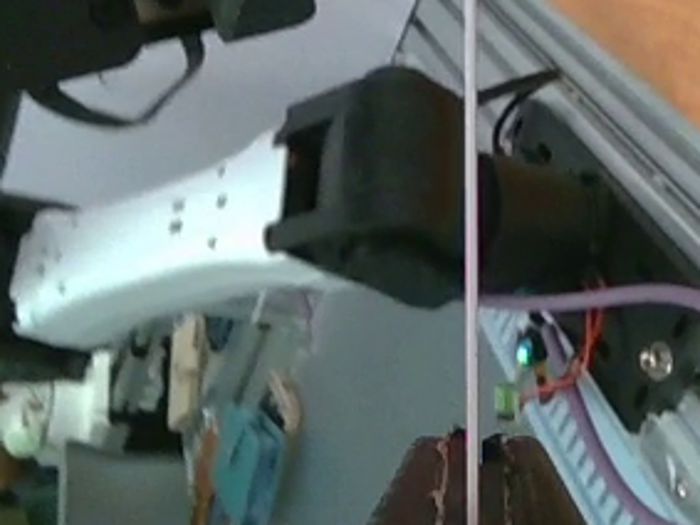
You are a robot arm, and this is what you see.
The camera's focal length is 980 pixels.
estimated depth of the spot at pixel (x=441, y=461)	8.7 centimetres
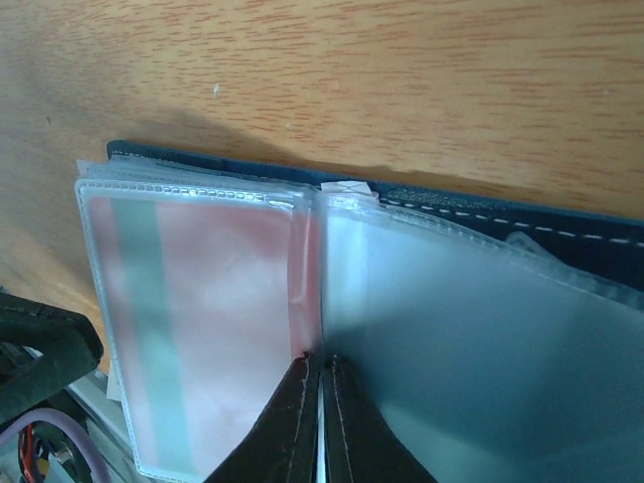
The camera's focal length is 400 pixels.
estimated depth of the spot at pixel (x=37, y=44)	14.3 centimetres
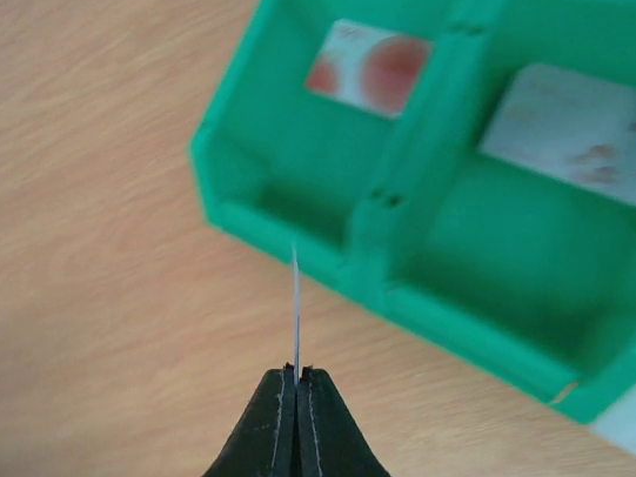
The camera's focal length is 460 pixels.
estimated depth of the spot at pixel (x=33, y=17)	46.2 centimetres
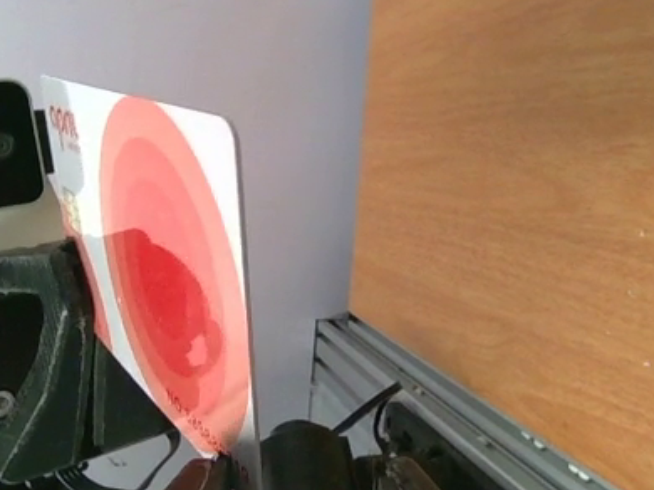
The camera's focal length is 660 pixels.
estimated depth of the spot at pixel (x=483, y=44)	45.0 centimetres
